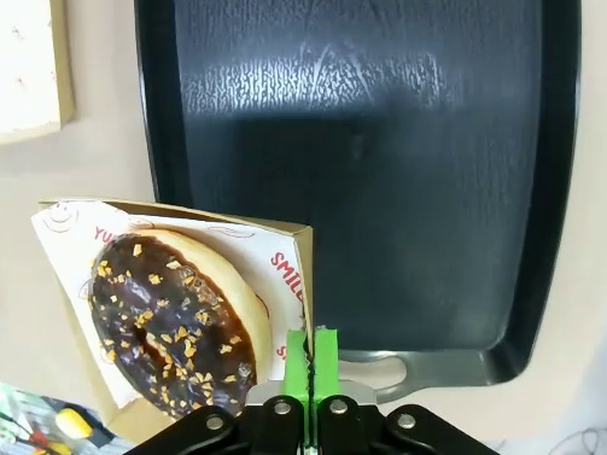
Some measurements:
How much distance separates the camera from pixel x=432, y=98? approximately 27.2 cm
Work out how far pixel x=204, y=57 is from pixel x=377, y=193. approximately 15.3 cm
Tell me how far into the scene pixel x=377, y=193 sits, measured from the camera. approximately 30.2 cm
Report the depth value at pixel x=439, y=164. approximately 28.8 cm
In this picture, how far from the camera is pixel x=204, y=57? approximately 28.0 cm
Looking at this photo, what's the depth of pixel x=389, y=168? approximately 29.4 cm
If I'm looking through this camera, how far away is pixel x=484, y=169? approximately 28.5 cm
Give me the range from the camera to pixel x=542, y=221. approximately 28.2 cm
